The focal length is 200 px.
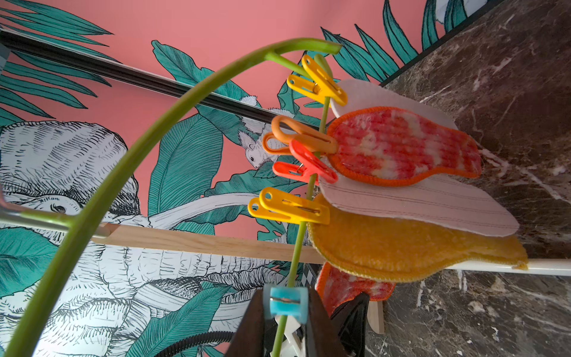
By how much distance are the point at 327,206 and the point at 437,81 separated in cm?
34.0

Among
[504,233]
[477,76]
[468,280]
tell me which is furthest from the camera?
[477,76]

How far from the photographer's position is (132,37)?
498mm

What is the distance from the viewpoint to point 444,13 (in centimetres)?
33.3

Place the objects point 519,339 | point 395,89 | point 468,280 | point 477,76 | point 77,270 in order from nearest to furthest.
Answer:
1. point 519,339
2. point 468,280
3. point 477,76
4. point 395,89
5. point 77,270

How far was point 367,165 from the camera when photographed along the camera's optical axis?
0.589ft

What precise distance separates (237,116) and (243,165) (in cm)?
16.9

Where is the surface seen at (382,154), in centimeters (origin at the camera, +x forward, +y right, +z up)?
(18.8, 9.4, 2.6)

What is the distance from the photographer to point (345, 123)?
0.185m

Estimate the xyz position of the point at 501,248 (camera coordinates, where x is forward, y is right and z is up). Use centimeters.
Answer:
(18.7, 20.5, -5.7)

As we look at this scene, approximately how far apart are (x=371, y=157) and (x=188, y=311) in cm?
69.8

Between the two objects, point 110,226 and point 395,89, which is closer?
point 110,226

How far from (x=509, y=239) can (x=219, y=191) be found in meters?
0.653

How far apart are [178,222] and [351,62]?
64.0cm

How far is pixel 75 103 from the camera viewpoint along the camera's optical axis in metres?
0.578

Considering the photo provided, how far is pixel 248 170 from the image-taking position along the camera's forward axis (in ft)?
2.347

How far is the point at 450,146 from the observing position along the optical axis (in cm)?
23.5

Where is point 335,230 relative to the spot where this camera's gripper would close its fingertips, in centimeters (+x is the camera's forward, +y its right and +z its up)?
(5.4, 3.8, 1.8)

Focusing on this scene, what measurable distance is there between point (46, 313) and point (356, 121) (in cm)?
22.2

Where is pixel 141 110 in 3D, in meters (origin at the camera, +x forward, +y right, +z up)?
(0.628, -0.445, 0.214)

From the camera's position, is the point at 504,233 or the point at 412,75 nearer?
the point at 504,233

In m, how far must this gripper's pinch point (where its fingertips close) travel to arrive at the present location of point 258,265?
0.648

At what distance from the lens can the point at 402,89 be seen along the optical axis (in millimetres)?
408

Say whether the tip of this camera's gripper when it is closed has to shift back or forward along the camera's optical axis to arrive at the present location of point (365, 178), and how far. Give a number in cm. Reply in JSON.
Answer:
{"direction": "forward", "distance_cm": 7.9}

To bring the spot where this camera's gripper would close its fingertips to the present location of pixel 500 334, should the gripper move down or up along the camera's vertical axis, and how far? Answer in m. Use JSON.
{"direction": "down", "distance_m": 0.102}

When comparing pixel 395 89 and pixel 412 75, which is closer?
pixel 412 75

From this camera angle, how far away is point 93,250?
559mm
